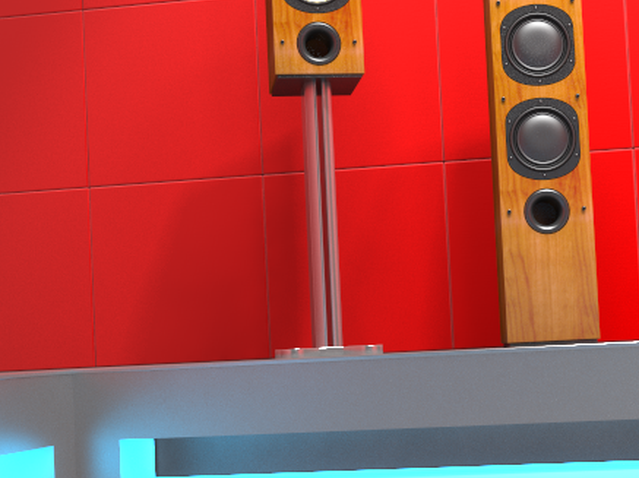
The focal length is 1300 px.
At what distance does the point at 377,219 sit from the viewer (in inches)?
137

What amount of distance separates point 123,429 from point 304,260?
0.90 m

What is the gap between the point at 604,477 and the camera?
2406mm

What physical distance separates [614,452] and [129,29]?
1.83 meters

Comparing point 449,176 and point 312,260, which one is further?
point 449,176

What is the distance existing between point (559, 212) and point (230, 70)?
45.8 inches

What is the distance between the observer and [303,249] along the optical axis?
352cm

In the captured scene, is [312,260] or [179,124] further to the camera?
[179,124]

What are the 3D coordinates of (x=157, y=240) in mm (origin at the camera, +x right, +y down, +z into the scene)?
(-443, 5, 3625)

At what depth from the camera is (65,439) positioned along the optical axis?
2.75m

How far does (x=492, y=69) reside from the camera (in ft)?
9.47

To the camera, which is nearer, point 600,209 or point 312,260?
point 312,260

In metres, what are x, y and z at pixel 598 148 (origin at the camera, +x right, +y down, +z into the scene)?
(0.73, -0.24, 3.34)

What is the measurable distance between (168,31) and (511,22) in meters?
1.16

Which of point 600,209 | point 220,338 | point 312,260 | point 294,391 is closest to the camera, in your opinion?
point 294,391

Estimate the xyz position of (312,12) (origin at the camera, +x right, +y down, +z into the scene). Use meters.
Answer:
(-0.01, -0.52, 2.98)

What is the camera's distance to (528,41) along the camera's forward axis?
112 inches

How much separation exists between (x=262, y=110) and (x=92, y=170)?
511mm

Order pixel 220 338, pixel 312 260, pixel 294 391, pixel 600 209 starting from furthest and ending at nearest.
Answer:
pixel 220 338, pixel 600 209, pixel 312 260, pixel 294 391

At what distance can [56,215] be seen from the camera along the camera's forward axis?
3.70 m

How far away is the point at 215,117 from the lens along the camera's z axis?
3.61m

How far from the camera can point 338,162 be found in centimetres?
351

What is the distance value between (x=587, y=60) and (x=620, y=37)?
0.11 meters
